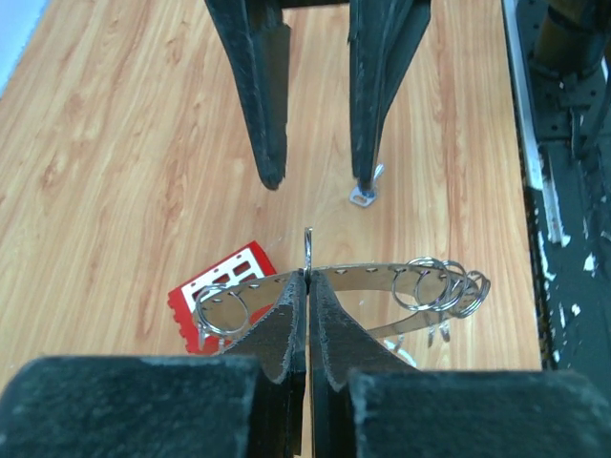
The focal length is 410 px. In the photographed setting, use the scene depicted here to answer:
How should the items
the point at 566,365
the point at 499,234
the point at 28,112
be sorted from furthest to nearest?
the point at 28,112 → the point at 499,234 → the point at 566,365

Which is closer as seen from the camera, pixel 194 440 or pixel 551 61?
pixel 194 440

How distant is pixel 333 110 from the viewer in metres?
0.477

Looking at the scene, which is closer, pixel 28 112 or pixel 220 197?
pixel 220 197

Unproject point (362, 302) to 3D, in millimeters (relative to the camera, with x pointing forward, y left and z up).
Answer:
(364, -50, -65)

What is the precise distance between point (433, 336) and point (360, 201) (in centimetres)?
14.8

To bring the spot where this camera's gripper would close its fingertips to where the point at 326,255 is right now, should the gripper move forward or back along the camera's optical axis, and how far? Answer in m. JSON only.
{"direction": "forward", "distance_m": 0.253}

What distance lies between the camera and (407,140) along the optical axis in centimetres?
43.7

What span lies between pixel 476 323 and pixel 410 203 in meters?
0.128

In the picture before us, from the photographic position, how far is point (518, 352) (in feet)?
1.080

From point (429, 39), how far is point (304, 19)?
172mm

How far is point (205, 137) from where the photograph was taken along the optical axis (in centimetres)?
50.0

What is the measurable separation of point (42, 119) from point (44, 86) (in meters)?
0.068

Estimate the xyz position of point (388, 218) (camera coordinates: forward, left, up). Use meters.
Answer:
(0.404, -0.081, 0.010)

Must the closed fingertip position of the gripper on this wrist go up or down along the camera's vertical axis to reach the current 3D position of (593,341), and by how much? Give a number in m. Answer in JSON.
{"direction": "down", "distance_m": 0.071}

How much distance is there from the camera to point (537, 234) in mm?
373

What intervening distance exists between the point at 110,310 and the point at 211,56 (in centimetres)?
35.2

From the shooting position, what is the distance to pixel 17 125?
58.9 cm

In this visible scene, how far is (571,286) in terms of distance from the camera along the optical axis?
0.342m

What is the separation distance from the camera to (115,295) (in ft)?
1.425

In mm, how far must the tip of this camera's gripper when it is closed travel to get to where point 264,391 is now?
113

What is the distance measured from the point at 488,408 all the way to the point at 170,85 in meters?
0.594

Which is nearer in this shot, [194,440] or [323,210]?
[194,440]

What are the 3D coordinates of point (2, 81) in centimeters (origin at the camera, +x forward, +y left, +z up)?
(64.2, 46.9, 22.8)

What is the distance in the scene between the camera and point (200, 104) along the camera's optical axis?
20.72 inches

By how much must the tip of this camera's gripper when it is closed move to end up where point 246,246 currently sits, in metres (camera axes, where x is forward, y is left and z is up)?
(0.238, 0.056, 0.002)

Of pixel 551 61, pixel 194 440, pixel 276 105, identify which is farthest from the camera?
pixel 551 61
